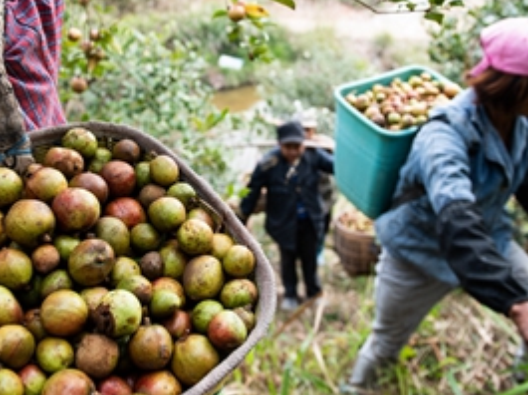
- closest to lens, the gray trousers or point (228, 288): Point (228, 288).
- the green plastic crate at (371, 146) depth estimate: 6.4 ft.
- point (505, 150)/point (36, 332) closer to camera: Point (36, 332).
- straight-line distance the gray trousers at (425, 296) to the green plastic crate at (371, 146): 1.3 ft.
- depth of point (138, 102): 8.2 ft.
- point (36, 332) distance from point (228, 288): 0.8 ft.
